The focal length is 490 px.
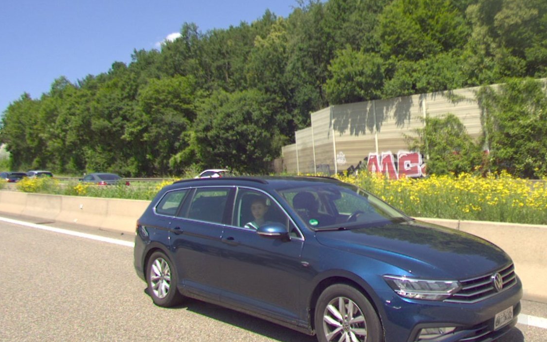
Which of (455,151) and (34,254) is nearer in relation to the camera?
(34,254)

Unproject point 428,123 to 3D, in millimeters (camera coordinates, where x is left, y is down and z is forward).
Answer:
(-9426, -2810, 28576)

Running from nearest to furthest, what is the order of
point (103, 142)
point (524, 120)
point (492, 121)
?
point (524, 120) → point (492, 121) → point (103, 142)

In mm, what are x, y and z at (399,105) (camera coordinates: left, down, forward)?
(-8073, -4048, 30357)

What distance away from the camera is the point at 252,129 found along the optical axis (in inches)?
1767

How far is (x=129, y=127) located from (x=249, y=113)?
21171 millimetres

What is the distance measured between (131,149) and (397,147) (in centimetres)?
4641

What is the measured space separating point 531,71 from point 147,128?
44.6m

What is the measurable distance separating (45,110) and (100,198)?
76268 millimetres

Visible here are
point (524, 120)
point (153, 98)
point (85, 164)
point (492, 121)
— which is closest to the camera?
point (524, 120)

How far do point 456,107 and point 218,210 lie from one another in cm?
2509

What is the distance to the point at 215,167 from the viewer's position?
185 ft

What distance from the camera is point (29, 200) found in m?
19.0

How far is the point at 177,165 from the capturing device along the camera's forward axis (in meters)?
56.6

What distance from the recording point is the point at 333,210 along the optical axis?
5.61 m

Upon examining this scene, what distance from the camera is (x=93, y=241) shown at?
1207 cm

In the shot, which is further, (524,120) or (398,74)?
(398,74)

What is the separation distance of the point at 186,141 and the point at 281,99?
50.9ft

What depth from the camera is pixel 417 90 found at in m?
28.7

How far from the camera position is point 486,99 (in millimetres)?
25525

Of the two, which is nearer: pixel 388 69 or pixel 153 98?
pixel 388 69

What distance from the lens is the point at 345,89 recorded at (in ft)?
109

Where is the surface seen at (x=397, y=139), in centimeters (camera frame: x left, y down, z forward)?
(-796, -199, 3054)
